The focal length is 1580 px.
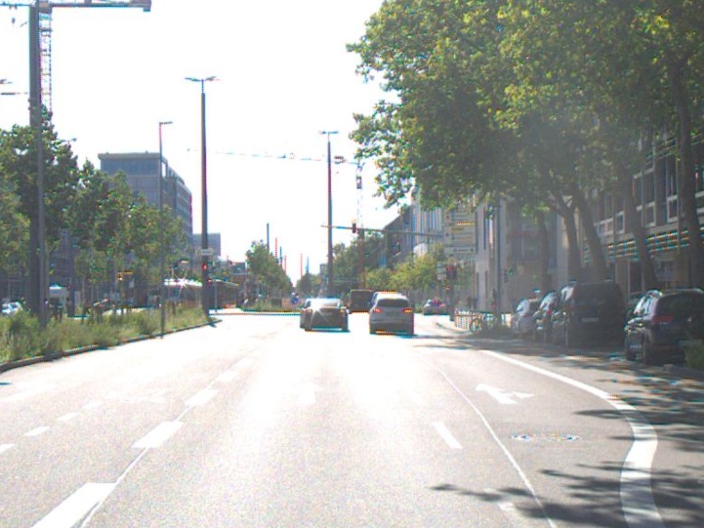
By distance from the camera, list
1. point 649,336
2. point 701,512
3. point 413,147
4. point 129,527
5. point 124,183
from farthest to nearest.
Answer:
1. point 413,147
2. point 124,183
3. point 649,336
4. point 701,512
5. point 129,527

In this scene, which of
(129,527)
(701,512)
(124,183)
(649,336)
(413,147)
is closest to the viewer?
(129,527)

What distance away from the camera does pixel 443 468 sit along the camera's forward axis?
543 inches

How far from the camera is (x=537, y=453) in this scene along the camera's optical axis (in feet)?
50.3

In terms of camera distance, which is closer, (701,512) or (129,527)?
(129,527)

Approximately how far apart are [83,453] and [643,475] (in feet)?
17.4

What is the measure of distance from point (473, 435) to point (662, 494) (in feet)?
15.8

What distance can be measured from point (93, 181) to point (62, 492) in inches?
1644

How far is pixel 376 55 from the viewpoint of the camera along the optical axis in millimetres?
73876

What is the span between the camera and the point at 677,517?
11027 mm

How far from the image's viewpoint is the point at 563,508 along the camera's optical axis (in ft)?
37.5

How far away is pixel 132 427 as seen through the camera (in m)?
17.8

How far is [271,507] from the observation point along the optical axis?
11.3 meters

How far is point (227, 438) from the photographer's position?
16.5 metres

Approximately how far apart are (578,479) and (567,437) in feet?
12.6

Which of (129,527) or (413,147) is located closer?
(129,527)

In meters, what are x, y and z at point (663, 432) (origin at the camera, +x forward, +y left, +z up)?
(17.28, -3.41, -1.77)

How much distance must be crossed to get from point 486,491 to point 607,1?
13.9 m

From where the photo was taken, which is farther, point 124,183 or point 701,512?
point 124,183

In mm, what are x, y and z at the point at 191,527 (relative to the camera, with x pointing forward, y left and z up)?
(10357, 1057, -1657)

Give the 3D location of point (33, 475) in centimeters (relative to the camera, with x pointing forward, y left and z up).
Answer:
(1331, 270, -172)

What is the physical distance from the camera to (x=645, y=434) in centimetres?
1724

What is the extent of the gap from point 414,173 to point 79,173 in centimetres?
3195
